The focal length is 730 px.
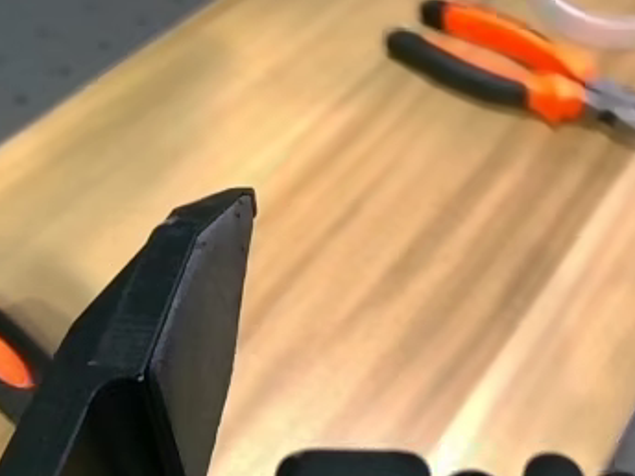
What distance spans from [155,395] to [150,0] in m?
0.319

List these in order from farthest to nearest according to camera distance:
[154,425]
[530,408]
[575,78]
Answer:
1. [575,78]
2. [530,408]
3. [154,425]

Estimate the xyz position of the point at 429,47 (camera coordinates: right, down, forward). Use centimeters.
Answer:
(5.6, -9.6, 35.8)

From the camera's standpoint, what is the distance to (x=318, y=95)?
1.186ft

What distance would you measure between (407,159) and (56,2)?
169 millimetres

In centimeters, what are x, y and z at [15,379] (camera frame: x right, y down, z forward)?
(-10.0, 4.7, 26.3)

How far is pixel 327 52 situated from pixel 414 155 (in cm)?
8.1

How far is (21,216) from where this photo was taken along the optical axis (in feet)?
1.074

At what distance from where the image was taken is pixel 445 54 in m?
0.355

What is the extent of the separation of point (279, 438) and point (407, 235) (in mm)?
99

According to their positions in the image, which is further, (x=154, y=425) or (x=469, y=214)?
(x=469, y=214)

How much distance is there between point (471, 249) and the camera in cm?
30.8

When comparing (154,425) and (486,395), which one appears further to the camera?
(486,395)

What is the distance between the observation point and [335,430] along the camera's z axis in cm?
26.9

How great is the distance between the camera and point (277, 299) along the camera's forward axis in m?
0.300

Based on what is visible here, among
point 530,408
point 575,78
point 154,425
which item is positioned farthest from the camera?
point 575,78

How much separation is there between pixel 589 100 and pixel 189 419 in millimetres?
294

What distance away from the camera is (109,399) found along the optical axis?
8.4 centimetres

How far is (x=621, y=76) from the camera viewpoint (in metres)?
0.365

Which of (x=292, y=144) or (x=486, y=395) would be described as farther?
(x=292, y=144)

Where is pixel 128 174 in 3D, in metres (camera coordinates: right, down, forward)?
(-0.084, -0.029, 0.338)

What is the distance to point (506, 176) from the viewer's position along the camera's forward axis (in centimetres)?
33.0

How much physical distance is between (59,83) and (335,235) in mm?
151
